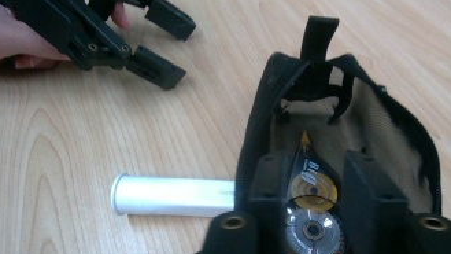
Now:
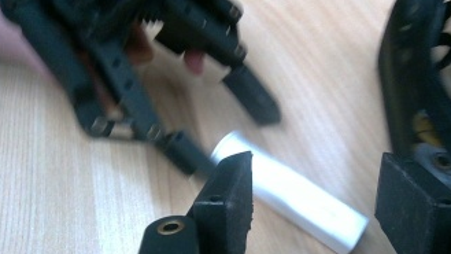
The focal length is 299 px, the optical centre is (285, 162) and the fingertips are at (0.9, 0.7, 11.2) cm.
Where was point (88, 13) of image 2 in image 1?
out of view
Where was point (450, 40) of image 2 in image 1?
[339, 90]
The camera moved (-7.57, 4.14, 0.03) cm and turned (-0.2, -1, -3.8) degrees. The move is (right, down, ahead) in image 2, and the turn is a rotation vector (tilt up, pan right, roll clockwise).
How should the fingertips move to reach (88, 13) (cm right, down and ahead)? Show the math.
Same point in image 1: out of view, so can't triangulate
Depth ≈ 12.7 cm
Right of the camera ≈ -8.5 cm
Down from the camera ≈ -6.4 cm
Offset = (right, down, depth) − fingertips = (-8.5, -6.4, 12.7) − (0.9, 0.7, 11.2) = (-9.4, -7.1, 1.5) cm
Between the fingers? no
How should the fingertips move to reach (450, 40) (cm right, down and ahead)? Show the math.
Same point in image 1: (339, 90)
Lens distortion: small
Corrected for the turn = (339, 90) rotated by (0.2, 1, 3.8) degrees = (349, 93)
Parallax in x = 349 − 450 = -101 px
Pixels from centre = 349 − 285 = 64 px
Depth = (focal length × move right − pixels from centre × move ahead) ÷ parallax = (299 × (-7.57) − 64 × 0.03) ÷ (-101) = (-2263.43 − 1.92) ÷ (-101) = -2265.35 ÷ (-101) = 22.4 cm
Right of the camera ≈ 12.4 cm
Down from the camera ≈ -9.3 cm
Offset = (right, down, depth) − fingertips = (12.4, -9.3, 22.4) − (0.9, 0.7, 11.2) = (11.5, -10.0, 11.2) cm
Between the fingers? no
